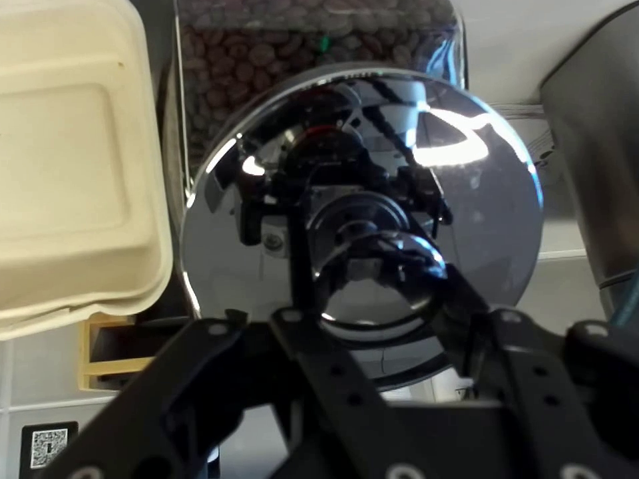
Pixel <616, 76> or pixel <32, 309>, which one's closer?
=> pixel <32, 309>
Camera distance of pixel <474, 185>, in centimeters? Round it.
=> 18
What's the z-distance of pixel <8, 452> from the camera, in centimeters? Round it.
=> 42
